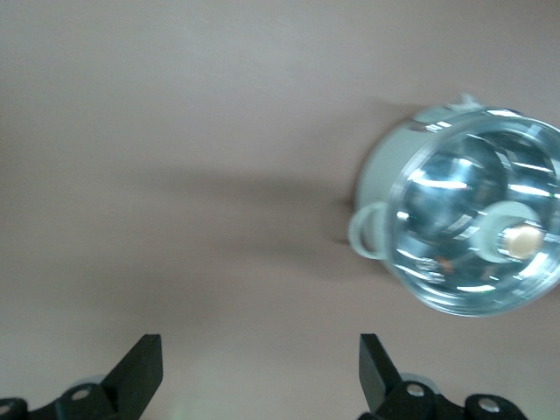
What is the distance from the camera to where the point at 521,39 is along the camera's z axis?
0.466m

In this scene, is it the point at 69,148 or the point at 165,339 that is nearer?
the point at 69,148

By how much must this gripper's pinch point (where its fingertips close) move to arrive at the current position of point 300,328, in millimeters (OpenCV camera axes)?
(40, 130, 404)

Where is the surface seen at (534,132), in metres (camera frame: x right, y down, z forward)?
(0.289, -0.094, 0.387)

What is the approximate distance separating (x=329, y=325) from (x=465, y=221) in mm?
276

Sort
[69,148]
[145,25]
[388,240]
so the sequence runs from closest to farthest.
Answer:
[388,240], [145,25], [69,148]

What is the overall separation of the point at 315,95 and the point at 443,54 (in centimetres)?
18.6

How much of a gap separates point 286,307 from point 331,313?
76 mm

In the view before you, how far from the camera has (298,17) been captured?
0.439 m

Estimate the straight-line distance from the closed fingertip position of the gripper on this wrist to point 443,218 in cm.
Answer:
35.3

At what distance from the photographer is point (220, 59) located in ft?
1.464

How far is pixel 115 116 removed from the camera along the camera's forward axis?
456mm

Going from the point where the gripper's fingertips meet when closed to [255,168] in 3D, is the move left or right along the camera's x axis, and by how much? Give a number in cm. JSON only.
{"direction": "left", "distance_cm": 2.8}

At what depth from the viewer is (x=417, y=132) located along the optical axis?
408 millimetres

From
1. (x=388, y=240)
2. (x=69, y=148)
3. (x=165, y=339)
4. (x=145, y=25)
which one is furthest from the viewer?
(x=165, y=339)

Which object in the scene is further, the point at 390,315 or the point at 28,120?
the point at 390,315

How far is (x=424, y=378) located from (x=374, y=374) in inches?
23.07

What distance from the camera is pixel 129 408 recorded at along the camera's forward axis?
12.0 centimetres

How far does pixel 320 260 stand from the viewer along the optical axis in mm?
538

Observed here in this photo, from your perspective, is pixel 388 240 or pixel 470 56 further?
pixel 470 56

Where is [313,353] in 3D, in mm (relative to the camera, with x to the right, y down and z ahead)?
(53, 240, 583)

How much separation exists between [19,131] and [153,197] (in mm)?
192

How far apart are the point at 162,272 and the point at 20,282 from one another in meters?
0.212

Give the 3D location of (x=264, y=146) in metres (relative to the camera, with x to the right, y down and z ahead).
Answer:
(-0.026, -0.096, 0.482)

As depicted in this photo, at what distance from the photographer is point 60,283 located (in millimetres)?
515

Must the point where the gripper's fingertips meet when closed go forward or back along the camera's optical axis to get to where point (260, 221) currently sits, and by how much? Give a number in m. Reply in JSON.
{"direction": "forward", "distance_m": 0.348}

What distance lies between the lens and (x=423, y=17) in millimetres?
449
